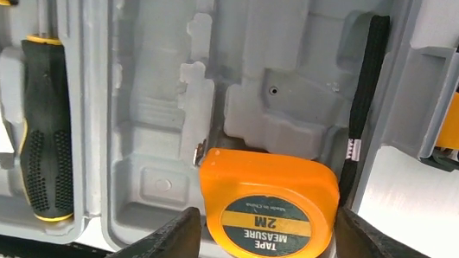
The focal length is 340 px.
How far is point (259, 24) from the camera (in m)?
0.141
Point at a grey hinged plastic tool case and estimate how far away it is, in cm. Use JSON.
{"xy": [240, 55], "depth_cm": 14.8}
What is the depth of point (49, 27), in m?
0.141
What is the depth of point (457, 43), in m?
0.155
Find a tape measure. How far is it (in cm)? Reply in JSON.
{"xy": [271, 204], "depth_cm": 14.2}
